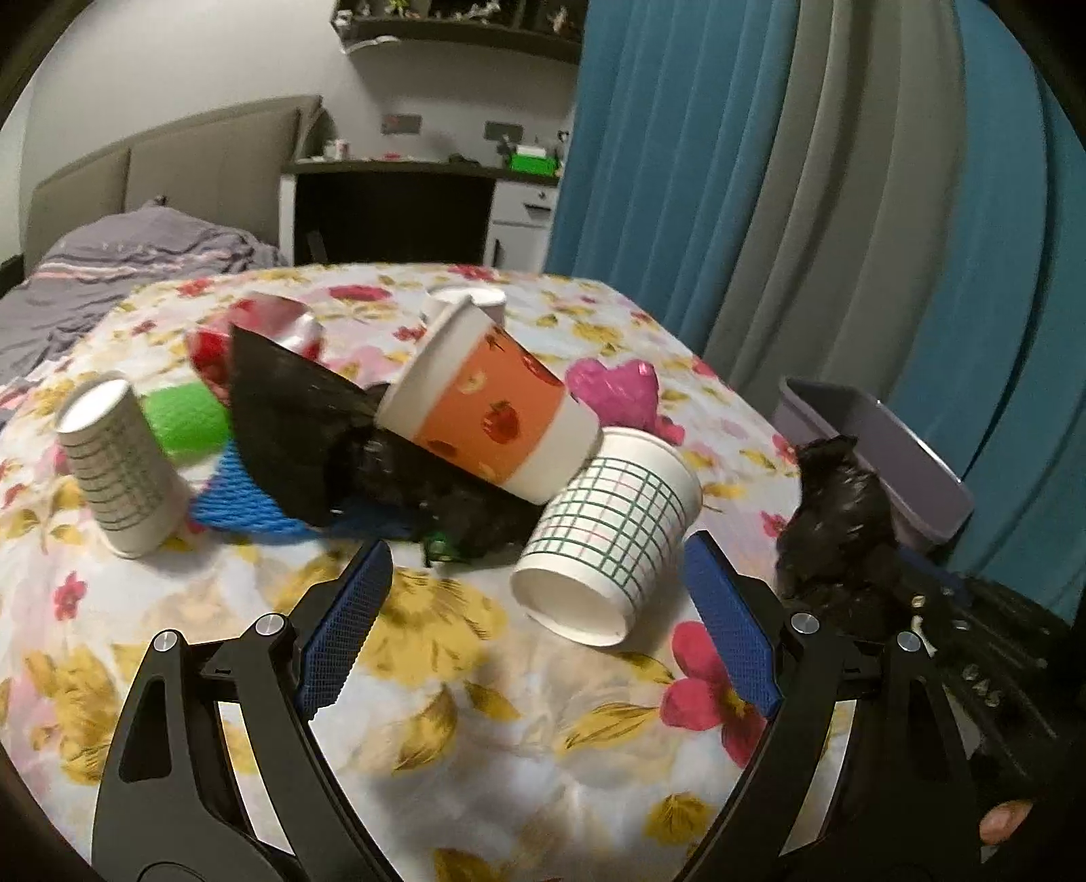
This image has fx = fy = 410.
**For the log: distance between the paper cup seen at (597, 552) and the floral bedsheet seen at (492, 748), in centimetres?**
8.5 cm

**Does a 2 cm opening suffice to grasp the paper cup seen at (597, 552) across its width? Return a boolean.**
false

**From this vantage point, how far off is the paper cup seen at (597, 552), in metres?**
0.141 m

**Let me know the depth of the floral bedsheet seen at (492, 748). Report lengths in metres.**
0.117 m

